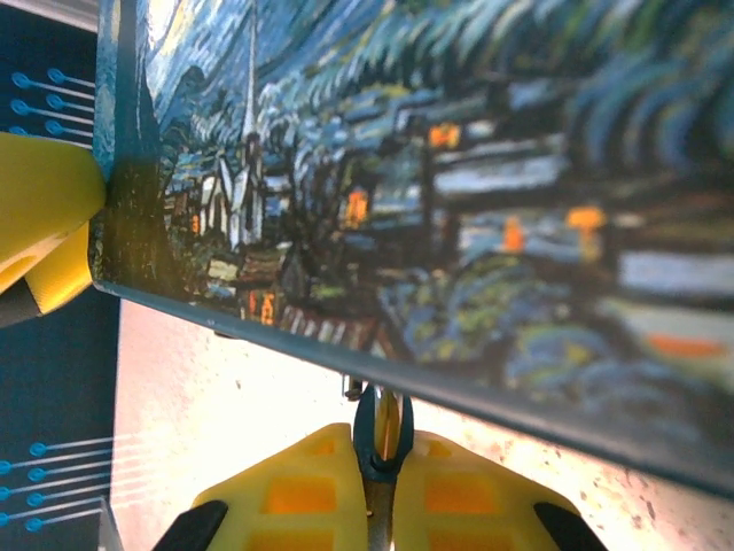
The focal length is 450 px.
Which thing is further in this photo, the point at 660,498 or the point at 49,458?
the point at 49,458

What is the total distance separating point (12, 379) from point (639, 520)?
2.558ft

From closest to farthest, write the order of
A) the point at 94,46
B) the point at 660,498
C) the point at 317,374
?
the point at 660,498
the point at 317,374
the point at 94,46

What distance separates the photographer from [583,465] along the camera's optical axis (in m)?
0.099

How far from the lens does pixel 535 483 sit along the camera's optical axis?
2.58 inches

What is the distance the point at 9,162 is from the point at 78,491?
77.4 cm

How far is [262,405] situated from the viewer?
0.779 feet

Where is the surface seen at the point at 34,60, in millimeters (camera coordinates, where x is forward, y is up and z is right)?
(620, 306, -465)

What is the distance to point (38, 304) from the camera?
0.169 m

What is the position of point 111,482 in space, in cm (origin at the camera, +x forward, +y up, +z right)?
(66.8, -30.5, -38.6)

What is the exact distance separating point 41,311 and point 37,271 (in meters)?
0.016

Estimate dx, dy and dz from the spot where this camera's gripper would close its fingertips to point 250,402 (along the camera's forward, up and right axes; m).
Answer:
(0.156, -0.033, -0.067)

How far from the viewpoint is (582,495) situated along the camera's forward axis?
99 mm

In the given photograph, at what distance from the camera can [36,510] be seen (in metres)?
0.650

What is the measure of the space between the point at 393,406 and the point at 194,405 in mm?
299

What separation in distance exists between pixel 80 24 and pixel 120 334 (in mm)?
446

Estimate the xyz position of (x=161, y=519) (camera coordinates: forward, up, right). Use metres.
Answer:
(0.401, -0.216, -0.187)

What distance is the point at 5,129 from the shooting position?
60.7cm

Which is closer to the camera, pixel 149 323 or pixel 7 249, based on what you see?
pixel 7 249

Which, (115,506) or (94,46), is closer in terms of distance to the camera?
(115,506)

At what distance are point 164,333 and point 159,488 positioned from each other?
14.2 centimetres

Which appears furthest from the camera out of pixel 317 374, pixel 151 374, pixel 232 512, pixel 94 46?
pixel 94 46

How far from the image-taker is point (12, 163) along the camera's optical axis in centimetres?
9.5

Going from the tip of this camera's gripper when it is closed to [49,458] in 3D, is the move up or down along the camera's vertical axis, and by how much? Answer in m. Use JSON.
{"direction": "down", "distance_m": 0.229}

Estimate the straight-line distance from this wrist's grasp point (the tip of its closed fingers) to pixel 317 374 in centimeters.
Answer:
10.3

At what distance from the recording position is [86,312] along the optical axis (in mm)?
677

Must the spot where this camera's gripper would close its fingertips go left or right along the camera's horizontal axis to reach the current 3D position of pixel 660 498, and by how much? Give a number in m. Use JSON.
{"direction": "right", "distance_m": 0.056}
